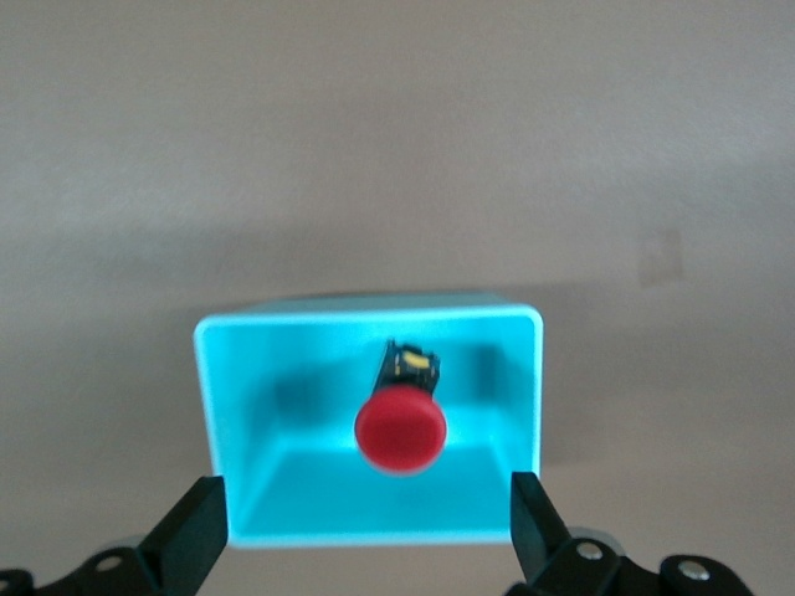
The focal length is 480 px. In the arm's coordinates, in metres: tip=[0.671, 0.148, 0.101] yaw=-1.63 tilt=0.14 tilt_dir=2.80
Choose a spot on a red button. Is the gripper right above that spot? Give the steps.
Red button: at (399, 432)
Going straight down, the gripper lands at: (379, 432)
Error right in the picture ≈ 0.008 m
Error up in the picture ≈ -0.001 m
Picture right, in the arm's axes = (cos(yaw), sin(yaw)) = (cos(-1.63), sin(-1.63)) = (-0.059, -0.998)
Picture up, in the arm's axes = (-sin(yaw), cos(yaw)) = (0.998, -0.059)
Move = error right × picture right + error up × picture up = 0.008 × (-0.059, -0.998) + (-0.001) × (0.998, -0.059) = (-0.001, -0.008) m
Goal = tip + move = (0.671, 0.148) + (-0.001, -0.008) = (0.670, 0.140) m
Distance to move = √((-0.001)² + (-0.008)²) = 0.008 m
Lined up (within 0.02 m)? 0.008 < 0.02, so yes
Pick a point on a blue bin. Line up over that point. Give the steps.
Blue bin: at (220, 410)
Going straight down, the gripper lands at: (379, 432)
Error right in the picture ≈ -0.074 m
Error up in the picture ≈ 0.003 m
Picture right, in the arm's axes = (cos(yaw), sin(yaw)) = (cos(-1.63), sin(-1.63)) = (-0.059, -0.998)
Picture up, in the arm's axes = (-sin(yaw), cos(yaw)) = (0.998, -0.059)
Move = error right × picture right + error up × picture up = -0.074 × (-0.059, -0.998) + 0.003 × (0.998, -0.059) = (0.007, 0.074) m
Goal = tip + move = (0.671, 0.148) + (0.007, 0.074) = (0.678, 0.222) m
Distance to move = √(0.007² + 0.074²) = 0.074 m
Lined up to begin with (within 0.02 m)? 0.074 ≥ 0.02, so no
